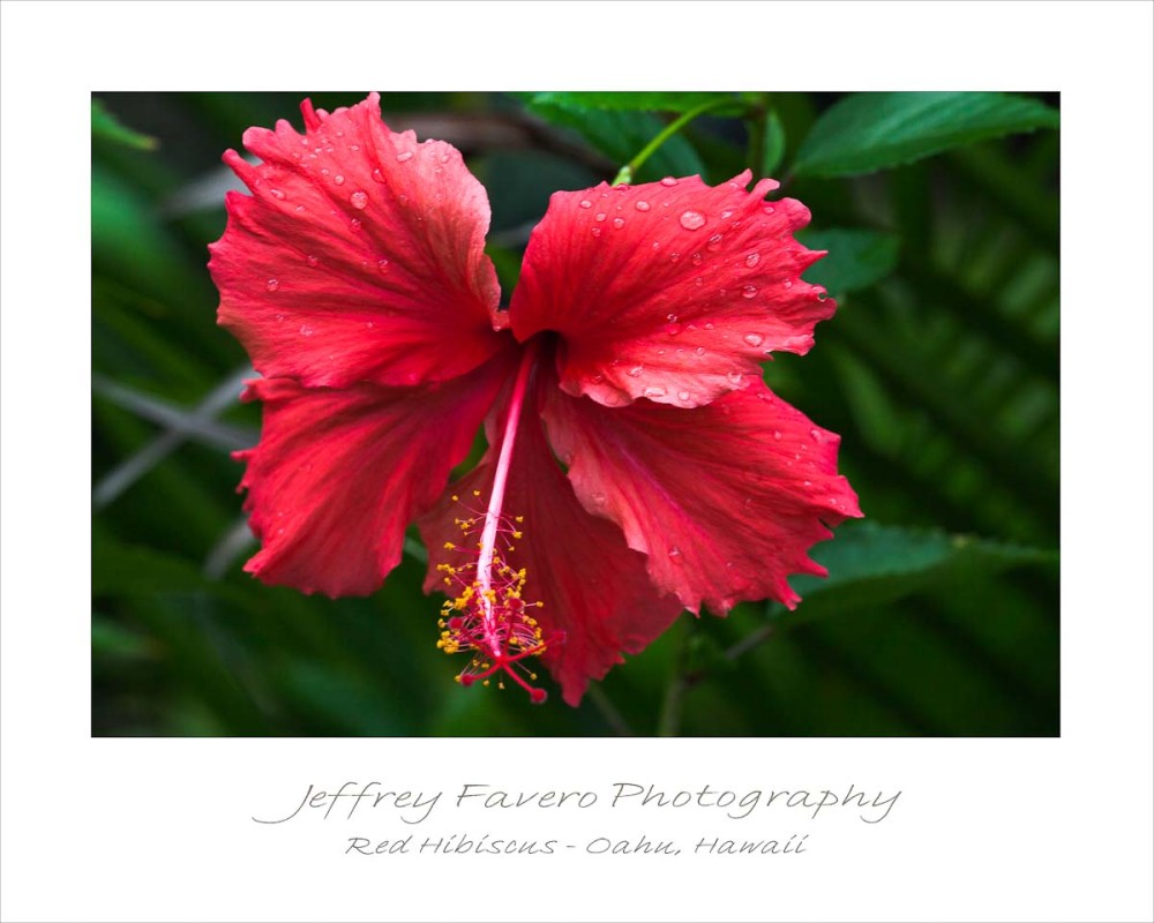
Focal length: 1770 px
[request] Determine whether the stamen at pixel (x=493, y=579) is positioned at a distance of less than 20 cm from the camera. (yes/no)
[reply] no
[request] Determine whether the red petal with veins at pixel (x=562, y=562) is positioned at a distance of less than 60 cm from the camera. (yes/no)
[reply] yes
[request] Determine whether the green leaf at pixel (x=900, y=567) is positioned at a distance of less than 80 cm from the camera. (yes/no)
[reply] yes
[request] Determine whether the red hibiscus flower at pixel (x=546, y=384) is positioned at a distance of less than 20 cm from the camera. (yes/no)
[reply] no
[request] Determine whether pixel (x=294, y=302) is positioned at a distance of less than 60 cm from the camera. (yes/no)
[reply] yes
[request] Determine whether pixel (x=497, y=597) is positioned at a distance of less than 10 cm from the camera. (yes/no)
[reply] no
